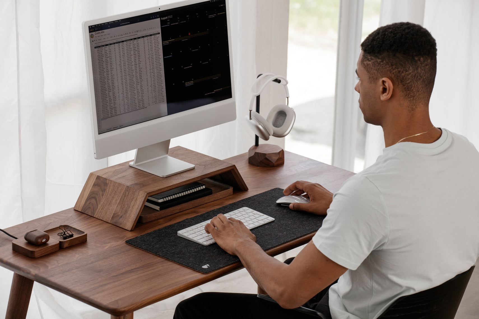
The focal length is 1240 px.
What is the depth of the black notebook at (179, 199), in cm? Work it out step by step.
Opposite edges: (146, 205), (212, 192)
Actual span ~ 18.6 cm
Span in the image = sqrt((212 - 146)**2 + (205 - 192)**2) = 67 px
Depth = focal length * actual span / span in the image = 1240 * 18.6 / 67 = 344.2 cm
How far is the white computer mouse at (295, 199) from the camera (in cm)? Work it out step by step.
Opposite edges: (276, 202), (308, 198)
Actual span ~ 9.2 cm
Span in the image = sqrt((308 - 276)**2 + (202 - 198)**2) = 32 px
Depth = focal length * actual span / span in the image = 1240 * 9.2 / 32 = 356.5 cm
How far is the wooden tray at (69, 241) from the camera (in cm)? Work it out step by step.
Opposite edges: (44, 231), (86, 239)
Actual span ~ 11.3 cm
Span in the image = sqrt((86 - 44)**2 + (239 - 231)**2) = 43 px
Depth = focal length * actual span / span in the image = 1240 * 11.3 / 43 = 325.9 cm
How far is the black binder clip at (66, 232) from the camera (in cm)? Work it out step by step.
Opposite edges: (58, 226), (72, 236)
Actual span ~ 4.6 cm
Span in the image = sqrt((72 - 58)**2 + (236 - 226)**2) = 17 px
Depth = focal length * actual span / span in the image = 1240 * 4.6 / 17 = 335.5 cm
